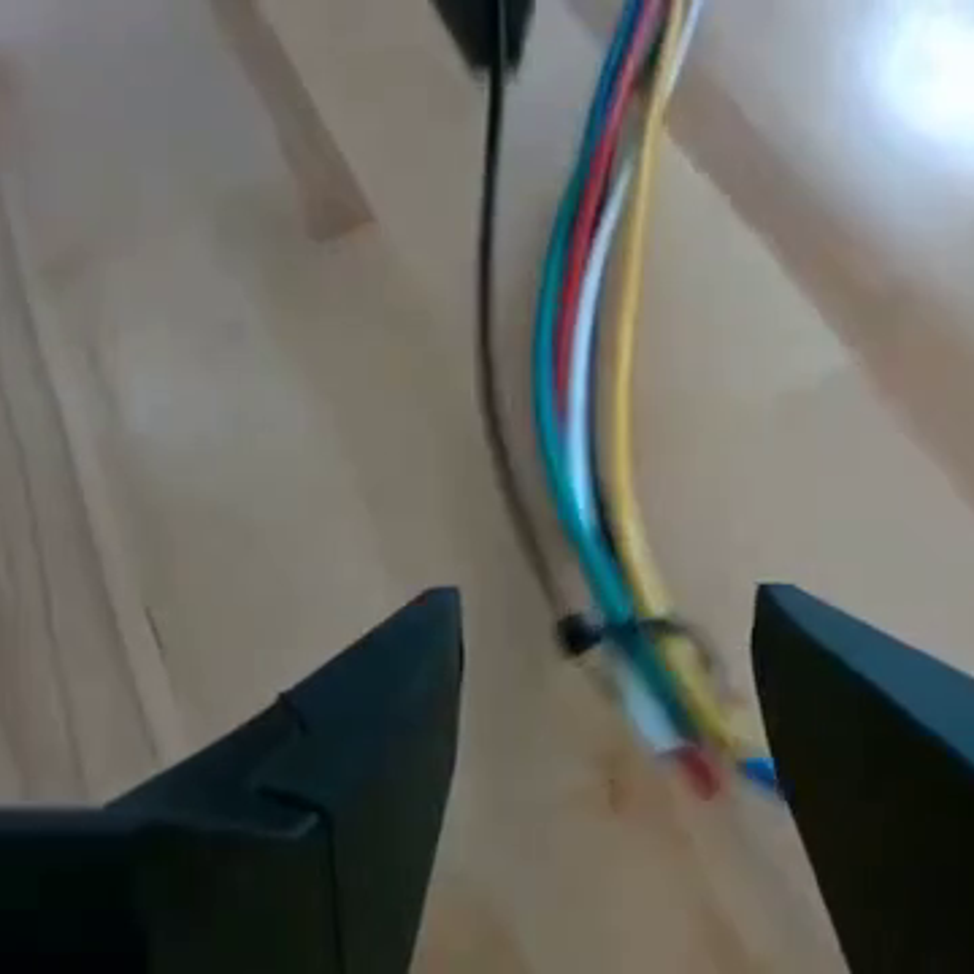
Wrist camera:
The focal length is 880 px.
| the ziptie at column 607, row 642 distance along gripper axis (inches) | 2.6 |
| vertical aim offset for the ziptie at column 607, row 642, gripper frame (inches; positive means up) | -1.6 |
